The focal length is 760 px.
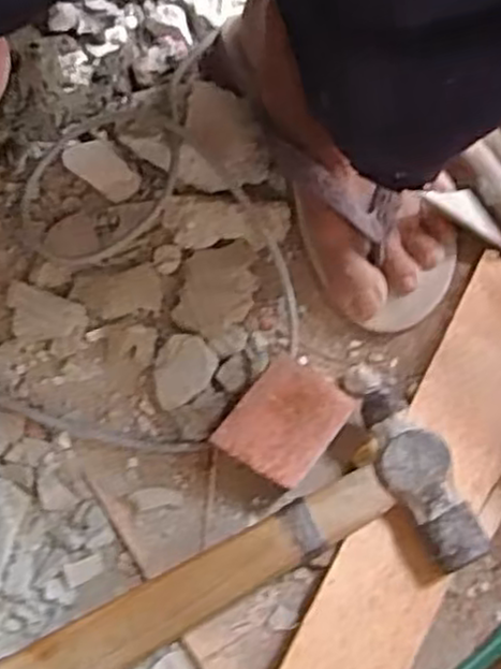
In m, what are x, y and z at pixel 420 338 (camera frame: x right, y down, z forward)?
(0.112, 0.003, 0.498)

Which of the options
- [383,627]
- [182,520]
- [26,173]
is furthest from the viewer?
[26,173]

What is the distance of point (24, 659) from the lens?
0.405 metres

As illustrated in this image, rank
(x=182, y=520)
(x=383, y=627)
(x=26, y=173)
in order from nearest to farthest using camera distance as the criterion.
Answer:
(x=383, y=627) → (x=182, y=520) → (x=26, y=173)

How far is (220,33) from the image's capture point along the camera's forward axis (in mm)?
563

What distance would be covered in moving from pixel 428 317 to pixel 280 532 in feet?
0.590

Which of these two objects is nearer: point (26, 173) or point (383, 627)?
point (383, 627)

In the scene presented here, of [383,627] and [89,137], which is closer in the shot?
[383,627]

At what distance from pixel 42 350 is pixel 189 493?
0.136 meters

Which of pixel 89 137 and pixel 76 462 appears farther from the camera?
pixel 89 137

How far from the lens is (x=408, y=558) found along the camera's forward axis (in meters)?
0.429

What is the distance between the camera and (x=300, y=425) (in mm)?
442

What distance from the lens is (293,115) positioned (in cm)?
48.5

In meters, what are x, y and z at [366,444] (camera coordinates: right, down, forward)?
(0.072, 0.068, 0.467)

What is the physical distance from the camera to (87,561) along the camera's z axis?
1.501ft

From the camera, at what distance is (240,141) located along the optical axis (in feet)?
1.728

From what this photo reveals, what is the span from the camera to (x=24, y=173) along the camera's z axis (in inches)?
21.81

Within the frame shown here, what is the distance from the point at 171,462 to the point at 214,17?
328 millimetres

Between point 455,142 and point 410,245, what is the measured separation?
0.150 meters

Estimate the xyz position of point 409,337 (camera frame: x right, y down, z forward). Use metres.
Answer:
(0.104, 0.003, 0.498)

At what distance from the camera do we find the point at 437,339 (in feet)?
1.634

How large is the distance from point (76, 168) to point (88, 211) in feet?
0.102

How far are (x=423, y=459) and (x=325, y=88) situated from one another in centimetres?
20.9
